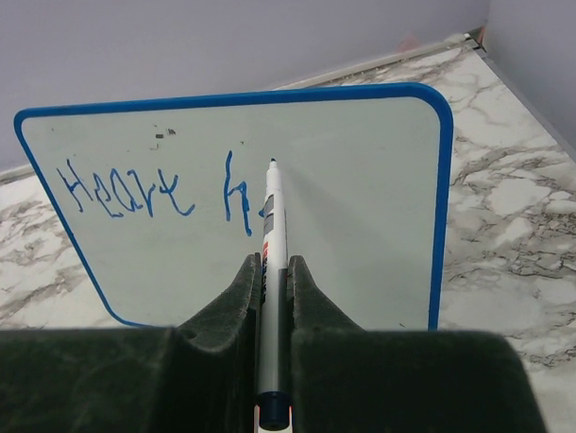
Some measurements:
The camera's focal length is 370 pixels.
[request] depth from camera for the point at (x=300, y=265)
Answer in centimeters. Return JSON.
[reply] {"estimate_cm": 13.4}
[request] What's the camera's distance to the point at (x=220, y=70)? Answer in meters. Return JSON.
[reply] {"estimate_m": 0.557}
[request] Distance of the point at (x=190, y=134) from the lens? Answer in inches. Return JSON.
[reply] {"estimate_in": 8.8}
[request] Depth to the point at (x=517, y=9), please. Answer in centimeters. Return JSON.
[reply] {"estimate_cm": 46.0}
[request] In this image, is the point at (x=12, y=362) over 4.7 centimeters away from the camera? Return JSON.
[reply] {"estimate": false}
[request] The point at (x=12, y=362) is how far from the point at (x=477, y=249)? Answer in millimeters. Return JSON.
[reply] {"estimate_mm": 362}
